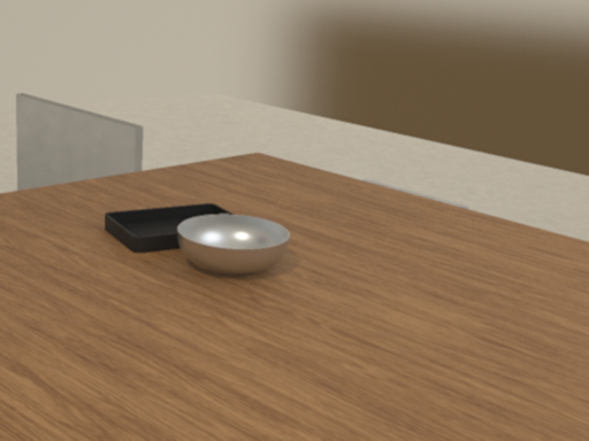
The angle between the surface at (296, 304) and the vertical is 90 deg.
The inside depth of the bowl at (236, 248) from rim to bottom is 3.9 centimetres.
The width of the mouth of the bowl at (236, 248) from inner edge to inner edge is 12.9 centimetres.
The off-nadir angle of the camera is 73 deg.
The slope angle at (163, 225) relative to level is 1 deg.
